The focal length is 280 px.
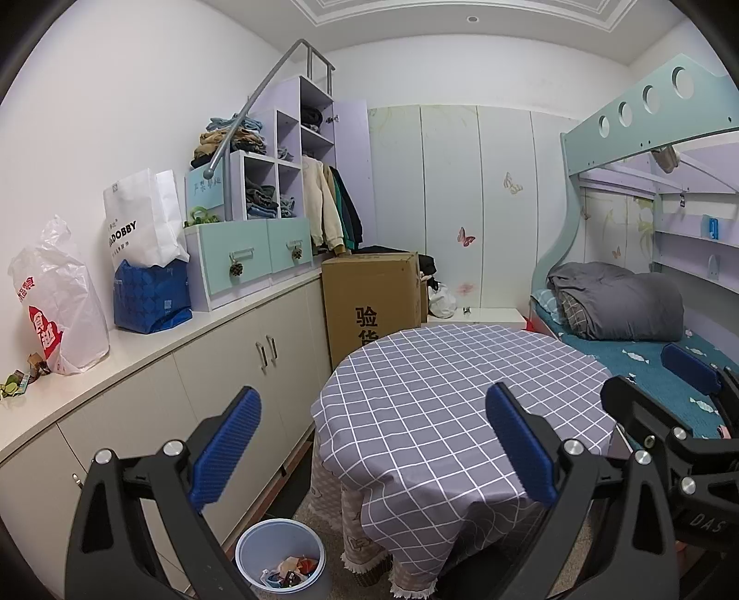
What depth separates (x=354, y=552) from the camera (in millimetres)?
388

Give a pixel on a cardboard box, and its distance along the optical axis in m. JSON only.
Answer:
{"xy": [372, 300], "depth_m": 1.360}

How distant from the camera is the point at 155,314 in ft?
2.211

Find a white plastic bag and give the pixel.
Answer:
[56, 300]

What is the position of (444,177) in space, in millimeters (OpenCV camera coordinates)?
(493, -882, 1744)

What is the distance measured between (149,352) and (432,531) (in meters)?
0.695

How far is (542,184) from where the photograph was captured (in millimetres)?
1562

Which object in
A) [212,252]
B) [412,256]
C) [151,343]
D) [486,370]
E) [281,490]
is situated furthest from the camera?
[412,256]

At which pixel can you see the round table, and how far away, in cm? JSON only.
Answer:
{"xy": [457, 393], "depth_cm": 46.7}

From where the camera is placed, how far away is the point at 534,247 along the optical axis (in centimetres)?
170.9

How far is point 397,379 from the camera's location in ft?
1.748

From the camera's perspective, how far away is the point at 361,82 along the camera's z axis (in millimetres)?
1661

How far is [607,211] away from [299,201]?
2102mm

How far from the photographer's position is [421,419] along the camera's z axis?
40.9 cm

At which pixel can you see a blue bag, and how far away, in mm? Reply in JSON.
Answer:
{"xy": [149, 291], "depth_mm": 648}

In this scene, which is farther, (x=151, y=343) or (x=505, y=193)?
(x=505, y=193)

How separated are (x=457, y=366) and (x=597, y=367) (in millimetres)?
324

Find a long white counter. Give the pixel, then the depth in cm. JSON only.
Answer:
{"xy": [151, 340], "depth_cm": 60.7}

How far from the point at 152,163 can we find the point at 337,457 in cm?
128.7

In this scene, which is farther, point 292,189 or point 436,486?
point 292,189

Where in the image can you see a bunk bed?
(616, 355)

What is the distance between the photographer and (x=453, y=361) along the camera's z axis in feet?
1.919

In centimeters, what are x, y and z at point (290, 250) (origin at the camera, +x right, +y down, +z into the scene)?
(-38.8, -27.1, 129.7)
